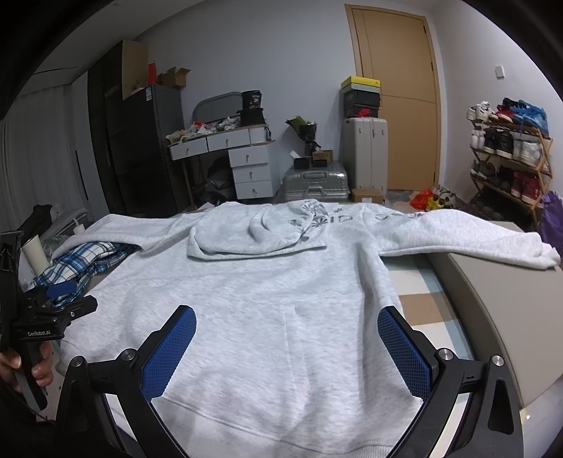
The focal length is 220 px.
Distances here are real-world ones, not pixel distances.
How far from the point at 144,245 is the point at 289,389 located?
0.437 m

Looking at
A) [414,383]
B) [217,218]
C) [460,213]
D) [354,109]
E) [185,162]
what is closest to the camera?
[414,383]

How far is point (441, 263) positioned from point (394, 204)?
5.232ft

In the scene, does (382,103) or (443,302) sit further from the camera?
(382,103)

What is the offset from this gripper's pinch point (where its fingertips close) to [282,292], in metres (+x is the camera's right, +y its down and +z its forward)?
(-0.009, 0.033, 0.178)

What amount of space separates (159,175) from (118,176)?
0.751 metres

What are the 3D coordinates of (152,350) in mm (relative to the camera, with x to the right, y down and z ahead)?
(-52, 41, 64)

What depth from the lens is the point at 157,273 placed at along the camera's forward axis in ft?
1.305

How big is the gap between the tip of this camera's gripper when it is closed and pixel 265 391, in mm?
130

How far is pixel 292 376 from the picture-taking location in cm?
20.2

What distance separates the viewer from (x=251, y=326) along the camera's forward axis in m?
0.266

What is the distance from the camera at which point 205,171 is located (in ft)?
7.125

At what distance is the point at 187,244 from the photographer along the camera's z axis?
485mm

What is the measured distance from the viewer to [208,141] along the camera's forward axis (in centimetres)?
161.2

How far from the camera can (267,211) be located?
523 millimetres

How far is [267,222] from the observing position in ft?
1.574

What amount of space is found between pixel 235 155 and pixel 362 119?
1062 mm

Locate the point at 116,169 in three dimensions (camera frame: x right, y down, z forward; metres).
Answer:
(-2.011, -0.880, 1.849)

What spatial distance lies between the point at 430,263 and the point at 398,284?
0.337ft

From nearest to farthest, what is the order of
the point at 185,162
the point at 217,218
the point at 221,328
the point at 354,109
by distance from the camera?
the point at 221,328 < the point at 217,218 < the point at 354,109 < the point at 185,162

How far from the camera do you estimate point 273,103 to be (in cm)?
177.7

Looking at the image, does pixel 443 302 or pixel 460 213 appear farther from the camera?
pixel 460 213

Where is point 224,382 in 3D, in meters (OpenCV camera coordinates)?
(-0.066, 0.143, 0.186)

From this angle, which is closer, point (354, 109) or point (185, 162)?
point (354, 109)

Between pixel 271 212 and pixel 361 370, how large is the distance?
1.322ft

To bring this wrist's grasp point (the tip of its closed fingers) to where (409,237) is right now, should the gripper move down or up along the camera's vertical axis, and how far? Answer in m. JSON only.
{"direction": "up", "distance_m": 0.049}

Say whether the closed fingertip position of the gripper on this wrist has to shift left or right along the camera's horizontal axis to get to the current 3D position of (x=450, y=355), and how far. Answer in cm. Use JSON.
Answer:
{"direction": "right", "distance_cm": 6.2}
